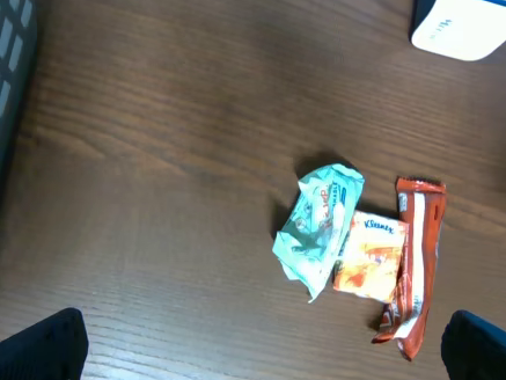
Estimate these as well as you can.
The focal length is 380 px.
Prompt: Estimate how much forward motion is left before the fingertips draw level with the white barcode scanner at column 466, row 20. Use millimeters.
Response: 312 mm.

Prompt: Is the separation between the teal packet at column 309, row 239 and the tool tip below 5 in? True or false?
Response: False.

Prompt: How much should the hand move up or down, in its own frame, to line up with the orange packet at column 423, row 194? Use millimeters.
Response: 82 mm down.

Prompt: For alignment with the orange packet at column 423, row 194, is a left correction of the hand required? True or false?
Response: False.

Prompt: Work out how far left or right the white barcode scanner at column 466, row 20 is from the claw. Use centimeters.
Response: 18.8 cm to the right.

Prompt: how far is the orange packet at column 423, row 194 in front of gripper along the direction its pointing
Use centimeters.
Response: 25.7 cm.

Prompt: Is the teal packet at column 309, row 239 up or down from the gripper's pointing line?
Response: Down.

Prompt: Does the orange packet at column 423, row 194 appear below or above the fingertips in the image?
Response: Above.

